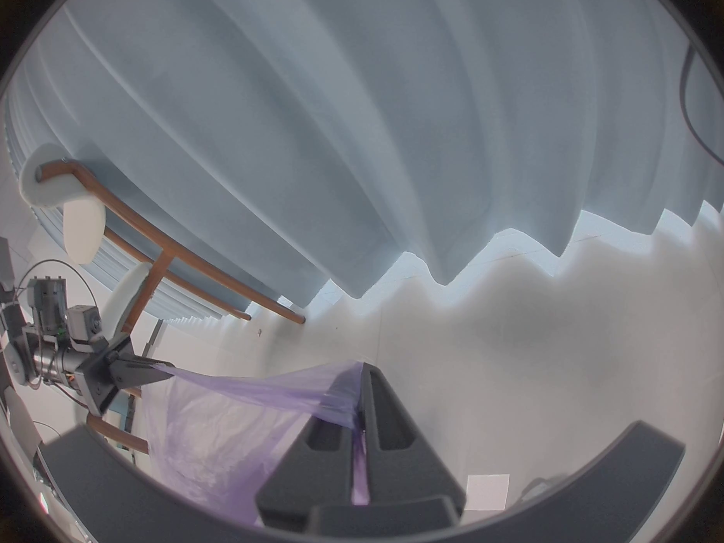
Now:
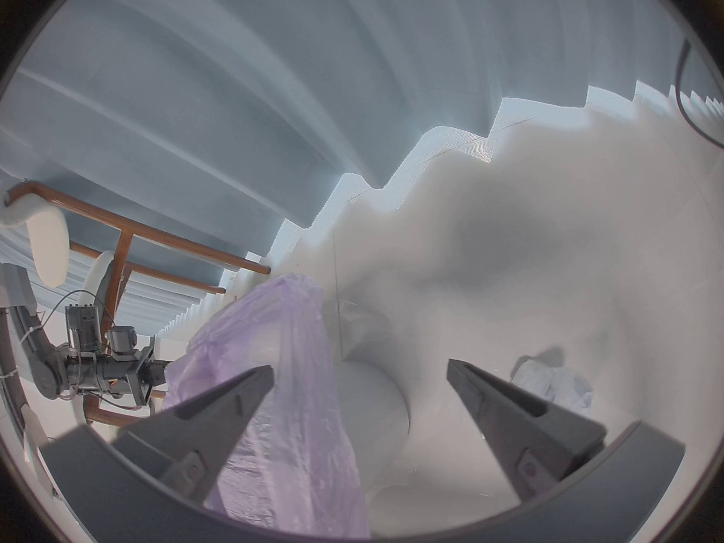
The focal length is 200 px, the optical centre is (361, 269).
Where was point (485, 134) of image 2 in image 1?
[558, 253]
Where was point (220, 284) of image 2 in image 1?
[246, 311]
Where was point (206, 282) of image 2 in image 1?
[233, 306]
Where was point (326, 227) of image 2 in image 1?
[375, 300]
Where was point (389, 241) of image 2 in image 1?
[441, 341]
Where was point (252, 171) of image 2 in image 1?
[317, 237]
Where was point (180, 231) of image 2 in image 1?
[224, 266]
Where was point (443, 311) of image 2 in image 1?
[480, 427]
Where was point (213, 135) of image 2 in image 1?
[286, 192]
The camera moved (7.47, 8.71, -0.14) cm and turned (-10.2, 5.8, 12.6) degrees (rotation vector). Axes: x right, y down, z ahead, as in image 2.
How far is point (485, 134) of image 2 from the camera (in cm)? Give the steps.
Match in image 1: (558, 253)
Lens distortion: too large to triangulate
Depth by eye ≈ 28.3 cm
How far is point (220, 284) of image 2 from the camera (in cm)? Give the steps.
Match in image 1: (246, 311)
Lens distortion: too large to triangulate
Depth by eye ≈ 74.1 cm
